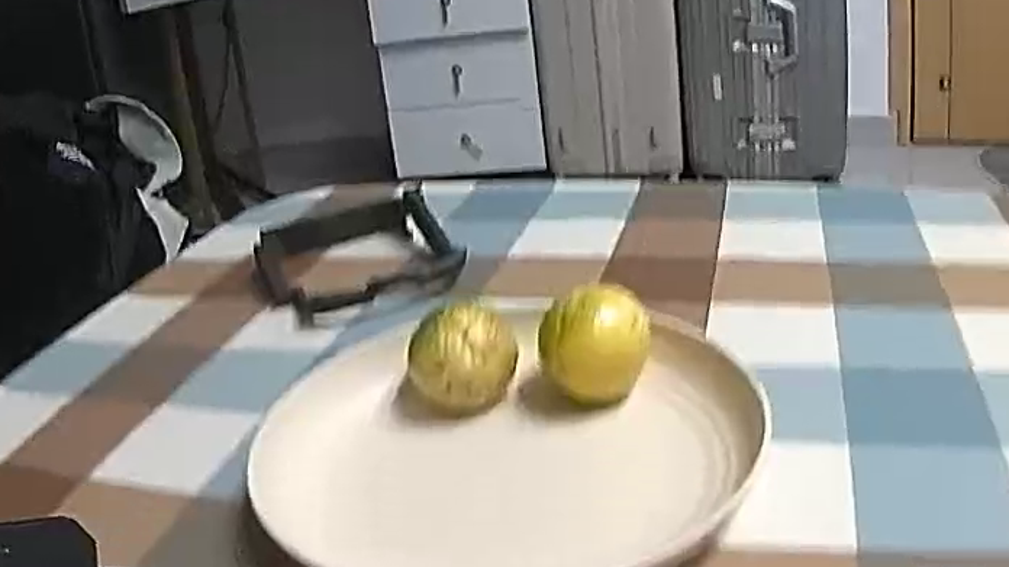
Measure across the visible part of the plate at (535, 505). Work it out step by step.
Physical span ~ 19.0 cm
Opposite edges: (248, 472), (758, 458)
Apparent span = sqrt((758 - 248)**2 + (472 - 458)**2) = 510 px
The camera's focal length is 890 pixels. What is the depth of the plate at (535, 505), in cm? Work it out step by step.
Distance from the camera = focal length * physical span / apparent span = 890 * 19.0 / 510 = 33.2 cm
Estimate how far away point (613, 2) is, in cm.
173.3
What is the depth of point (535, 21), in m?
1.783
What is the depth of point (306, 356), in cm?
46.2
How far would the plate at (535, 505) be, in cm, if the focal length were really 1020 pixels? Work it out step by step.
Distance from the camera = focal length * physical span / apparent span = 1020 * 19.0 / 510 = 38.0 cm
